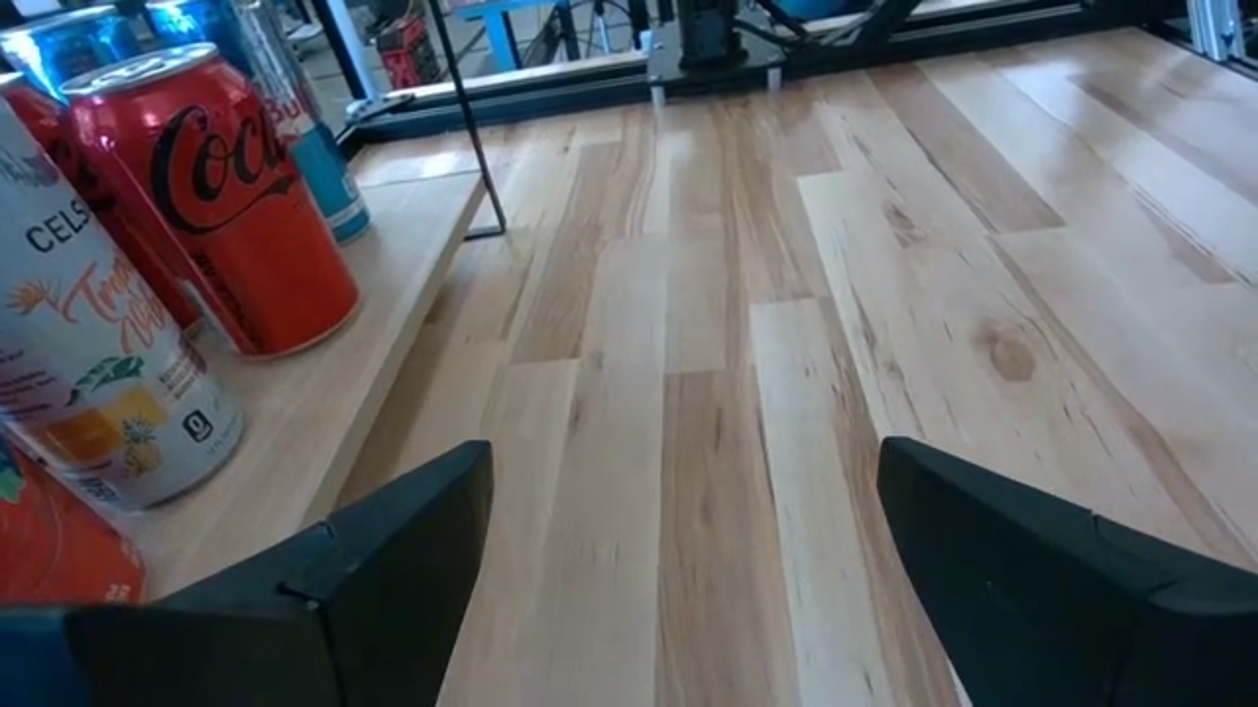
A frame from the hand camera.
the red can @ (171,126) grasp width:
5 centimeters
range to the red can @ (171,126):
23 centimeters
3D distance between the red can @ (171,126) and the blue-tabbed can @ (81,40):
13 centimeters
